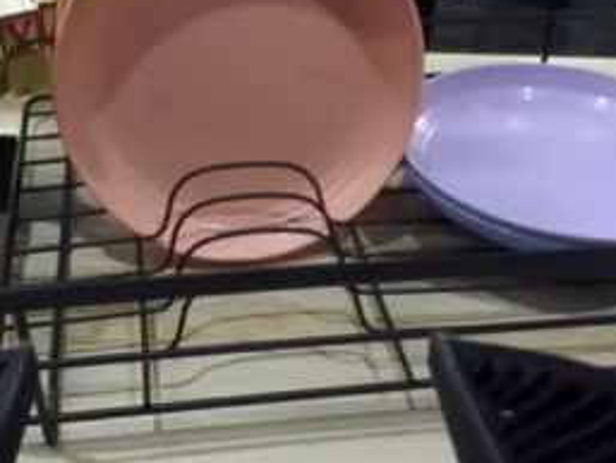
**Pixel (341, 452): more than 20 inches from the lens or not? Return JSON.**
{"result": false}

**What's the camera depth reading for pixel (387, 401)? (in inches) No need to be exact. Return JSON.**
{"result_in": 15}

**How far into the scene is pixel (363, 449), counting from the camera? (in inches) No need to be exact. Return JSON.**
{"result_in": 14}

